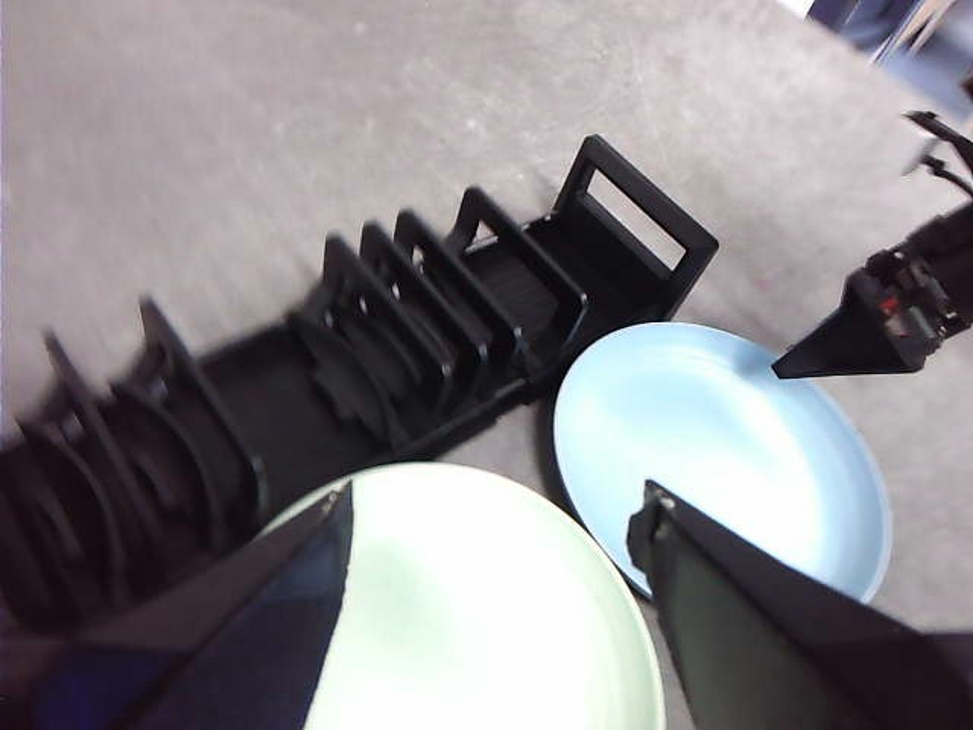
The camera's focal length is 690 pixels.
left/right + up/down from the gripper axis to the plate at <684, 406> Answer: Right: 12.0 centimetres / down: 10.9 centimetres
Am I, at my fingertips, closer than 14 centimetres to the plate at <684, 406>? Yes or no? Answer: No
